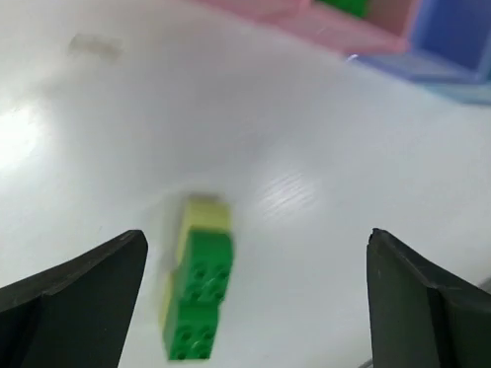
**Question:** What's the depth to the pale yellow lego at [204, 213]?
A) 5.1 inches
B) 11.0 inches
**Answer:** B)

**Question:** What's the real length of the green lego at [203, 273], longest dimension?
A) 2.0 inches
B) 0.5 inches
C) 4.1 inches
D) 1.0 inches
**Answer:** A)

**Question:** What distance separates the bright green brick at [192, 323] from the camera?
A) 7.3 inches
B) 4.9 inches
C) 3.4 inches
D) 10.6 inches
**Answer:** D)

**Question:** I want to know how far the green lego at [203, 273] is from the camera.
A) 15.9 inches
B) 10.3 inches
**Answer:** B)

**Question:** Would a 1.1 inches slot accommodate the bright green brick at [192, 323] widthwise?
A) Yes
B) No
**Answer:** B)

